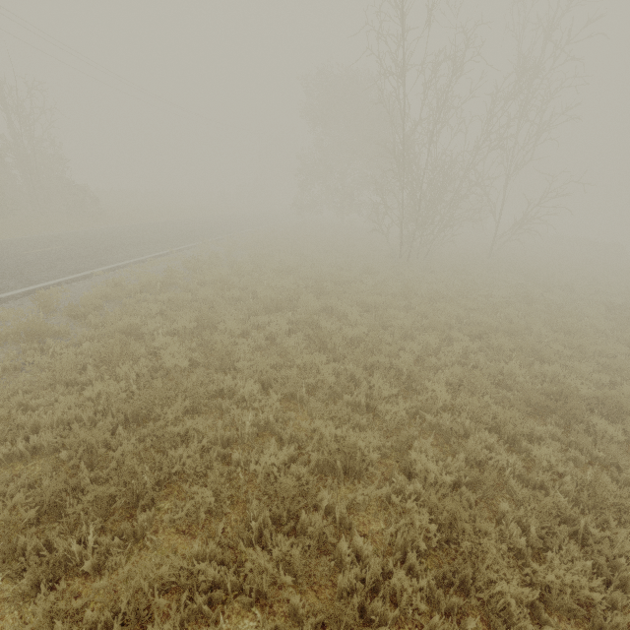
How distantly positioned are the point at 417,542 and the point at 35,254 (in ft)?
52.6

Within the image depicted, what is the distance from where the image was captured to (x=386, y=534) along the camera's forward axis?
12.8 ft

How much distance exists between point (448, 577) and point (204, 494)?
9.27ft

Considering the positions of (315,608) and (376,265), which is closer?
(315,608)

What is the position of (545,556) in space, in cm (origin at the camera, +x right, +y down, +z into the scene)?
(266, 278, 362)

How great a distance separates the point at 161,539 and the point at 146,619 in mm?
813

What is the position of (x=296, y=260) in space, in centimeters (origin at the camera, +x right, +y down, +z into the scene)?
(-93, -280, 1612)

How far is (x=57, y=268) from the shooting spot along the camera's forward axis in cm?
1135

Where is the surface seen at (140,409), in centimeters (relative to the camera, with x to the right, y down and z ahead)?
(-282, 152, 509)

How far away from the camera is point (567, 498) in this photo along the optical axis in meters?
4.20

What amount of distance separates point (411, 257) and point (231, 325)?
15.1 metres

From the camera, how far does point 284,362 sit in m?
6.90

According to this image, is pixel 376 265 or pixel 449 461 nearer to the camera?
pixel 449 461

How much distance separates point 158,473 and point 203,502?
78 centimetres

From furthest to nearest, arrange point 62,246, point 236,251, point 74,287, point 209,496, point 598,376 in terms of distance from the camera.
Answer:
1. point 236,251
2. point 62,246
3. point 74,287
4. point 598,376
5. point 209,496

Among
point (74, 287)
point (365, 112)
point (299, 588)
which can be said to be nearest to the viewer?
point (299, 588)

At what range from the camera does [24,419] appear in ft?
15.3

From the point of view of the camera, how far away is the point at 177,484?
426 centimetres

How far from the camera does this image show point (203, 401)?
17.5 ft

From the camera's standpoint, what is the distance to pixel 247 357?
707 centimetres

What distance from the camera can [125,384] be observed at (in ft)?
17.3

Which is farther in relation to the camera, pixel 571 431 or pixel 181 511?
pixel 571 431
